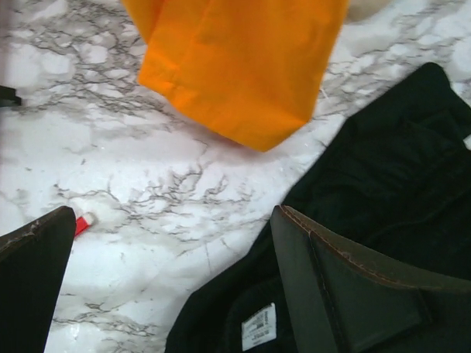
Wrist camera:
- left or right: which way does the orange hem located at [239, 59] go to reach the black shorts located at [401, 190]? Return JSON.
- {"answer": "right"}
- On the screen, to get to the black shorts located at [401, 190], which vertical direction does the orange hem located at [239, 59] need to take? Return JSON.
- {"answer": "down"}
